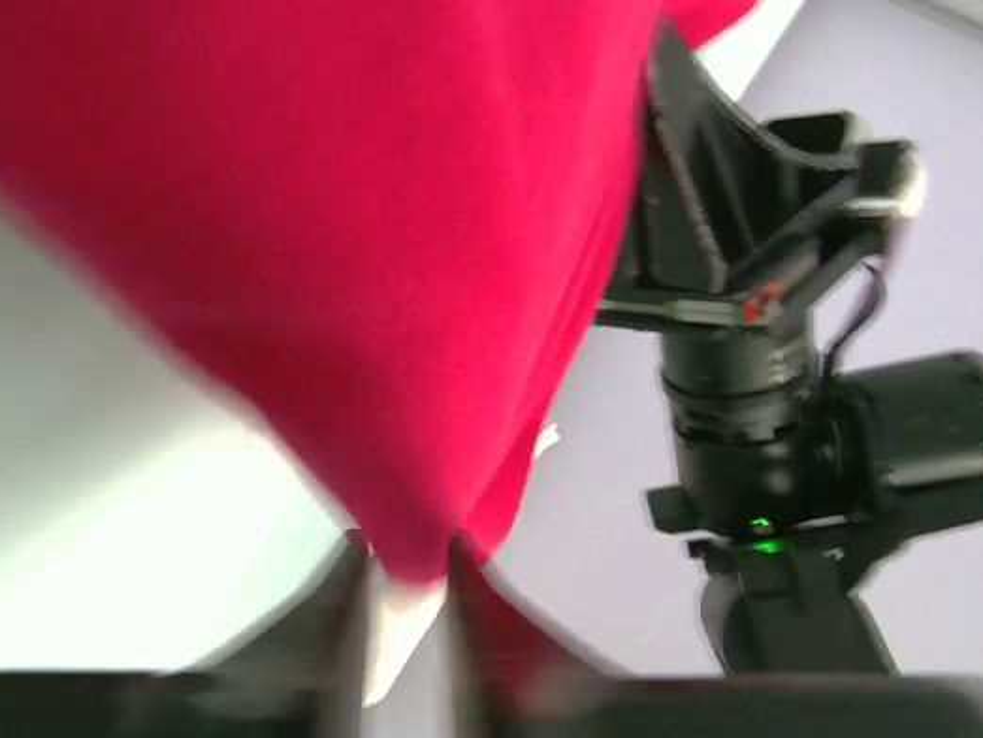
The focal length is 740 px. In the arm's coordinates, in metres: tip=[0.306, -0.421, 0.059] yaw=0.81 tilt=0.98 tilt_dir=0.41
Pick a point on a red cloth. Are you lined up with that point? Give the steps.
Red cloth: at (177, 164)
Going straight down, the gripper lands at: (228, 408)
Error right in the picture ≈ 0.013 m, after correcting for the viewing angle (in raw pixels, the point is left of the landing spot)
Error up in the picture ≈ 0.063 m
Picture right, in the arm's axes = (cos(yaw), sin(yaw)) = (cos(0.81), sin(0.81)) = (0.689, 0.724)
Picture up, in the arm's axes = (-sin(yaw), cos(yaw)) = (-0.724, 0.689)
Move = error right · picture right + error up · picture up = 0.013 · (0.689, 0.724) + 0.063 · (-0.724, 0.689) = (-0.037, 0.053) m
Target = tip + move = (0.306, -0.421) + (-0.037, 0.053) = (0.269, -0.368) m
Length of the move = √((-0.037)² + 0.053²) = 0.065 m
Lined up (within 0.02 m)? 0.065 ≥ 0.02, so no
